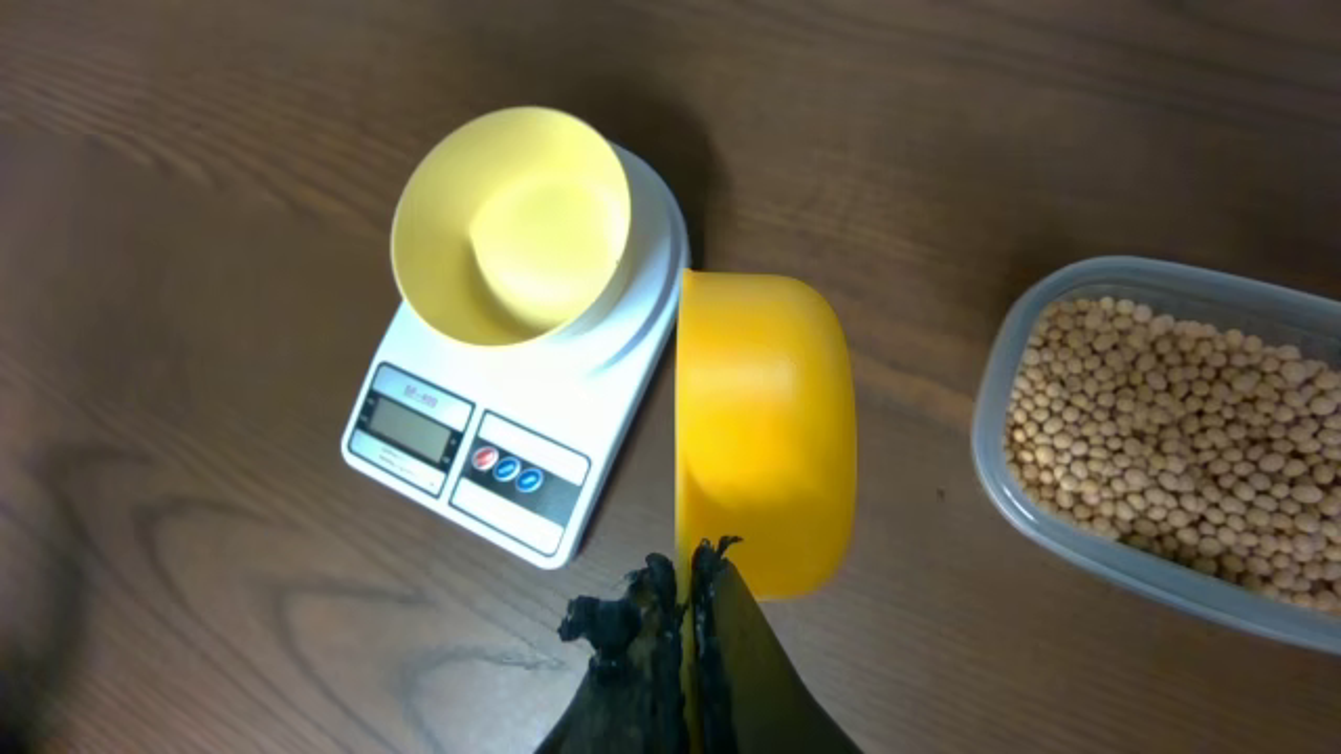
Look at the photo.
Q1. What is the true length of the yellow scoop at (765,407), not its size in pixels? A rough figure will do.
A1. 6cm

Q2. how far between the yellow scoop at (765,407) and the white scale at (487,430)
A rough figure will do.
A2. 27cm

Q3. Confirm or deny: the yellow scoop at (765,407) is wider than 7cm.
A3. nope

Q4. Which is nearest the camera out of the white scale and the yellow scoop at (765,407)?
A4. the yellow scoop

